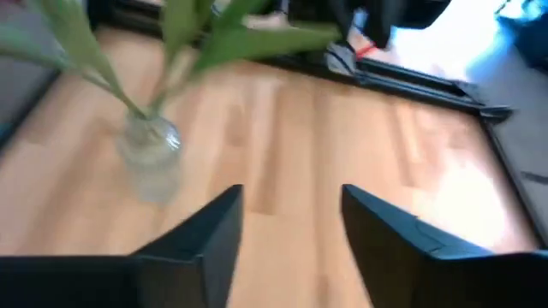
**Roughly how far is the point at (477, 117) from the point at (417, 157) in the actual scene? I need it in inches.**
8.4

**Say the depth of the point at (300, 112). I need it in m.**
0.451

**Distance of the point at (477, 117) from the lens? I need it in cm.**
55.1

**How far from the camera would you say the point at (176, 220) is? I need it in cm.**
31.4

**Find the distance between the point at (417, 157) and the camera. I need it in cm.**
45.3

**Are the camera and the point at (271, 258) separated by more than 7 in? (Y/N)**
Y

